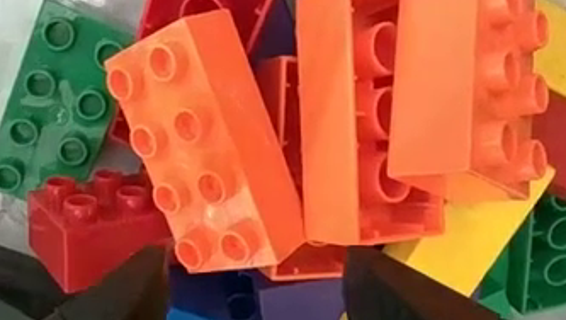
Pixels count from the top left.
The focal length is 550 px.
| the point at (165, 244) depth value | 15.5 cm. |
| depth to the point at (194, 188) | 12.7 cm. |
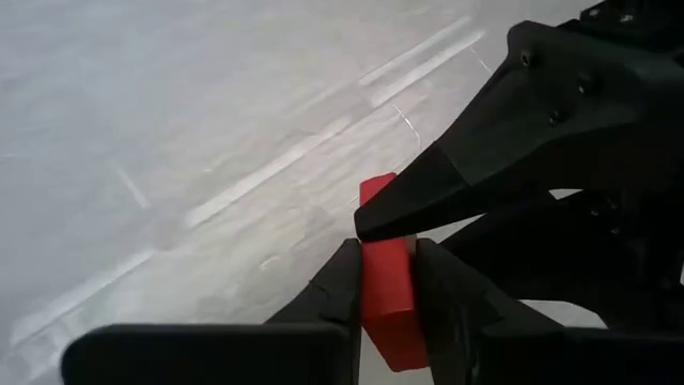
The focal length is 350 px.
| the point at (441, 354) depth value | 7.1 cm. |
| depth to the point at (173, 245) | 22.4 cm. |
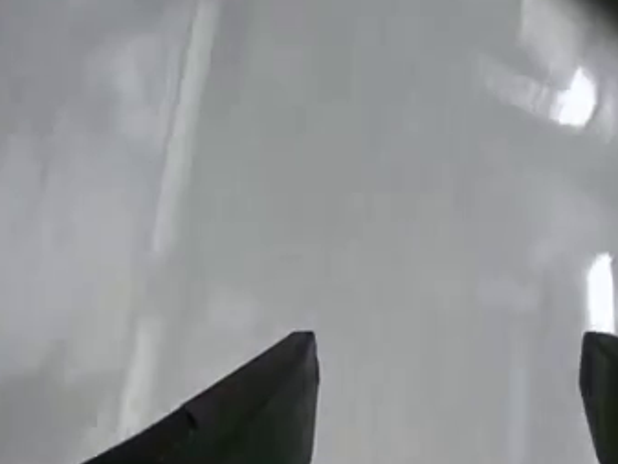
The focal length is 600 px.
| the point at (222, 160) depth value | 24.2 cm. |
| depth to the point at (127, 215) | 21.6 cm. |
